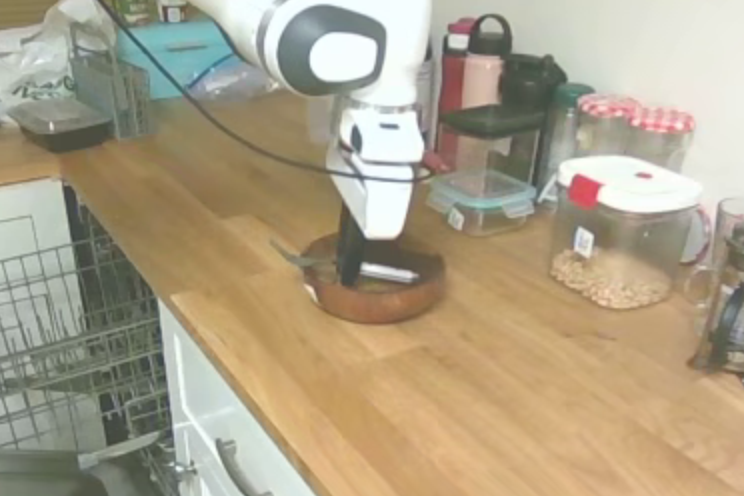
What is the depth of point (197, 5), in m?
0.765
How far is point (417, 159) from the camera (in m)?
0.771
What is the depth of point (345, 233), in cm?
89.4
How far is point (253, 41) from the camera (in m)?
0.751
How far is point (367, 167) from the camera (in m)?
0.768
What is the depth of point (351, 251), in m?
0.891
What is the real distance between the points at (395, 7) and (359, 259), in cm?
28.3
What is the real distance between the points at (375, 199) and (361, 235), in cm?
11.0
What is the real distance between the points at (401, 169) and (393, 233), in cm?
6.5
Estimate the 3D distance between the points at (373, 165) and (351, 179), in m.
0.077
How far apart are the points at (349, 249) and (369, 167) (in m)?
0.142
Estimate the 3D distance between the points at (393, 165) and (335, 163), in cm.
14.7
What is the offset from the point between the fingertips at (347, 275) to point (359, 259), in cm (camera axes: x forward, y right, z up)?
-2.4, 1.3, 1.7
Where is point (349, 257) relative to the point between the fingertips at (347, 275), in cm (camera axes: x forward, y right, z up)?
-2.8, 0.1, 2.0
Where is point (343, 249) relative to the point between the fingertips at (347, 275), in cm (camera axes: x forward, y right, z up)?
-2.3, -0.6, 2.9
